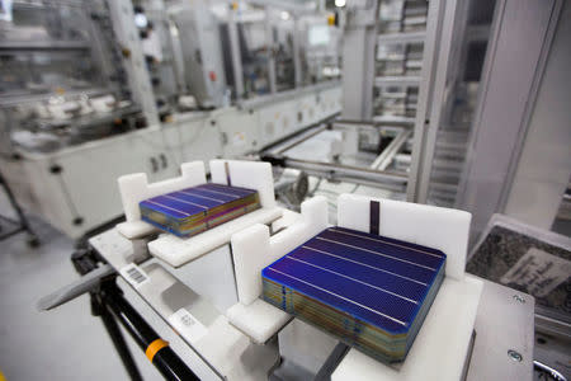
> Any idea how wide the black rubber strip at (374, 216) is (cm)?
1.2 centimeters
> What would a ruler say the blue solar cell at (362, 276) is, lengthwise (cm)?
15.9 centimeters
> Which would the camera see as farther away: the black rubber strip at (374, 216) or the blue solar cell at (362, 276)?
the black rubber strip
> Please tell me the depth of the silver grid line on solar cell at (340, 297) as seen from the camera. Answer in cm.
28.4 centimeters
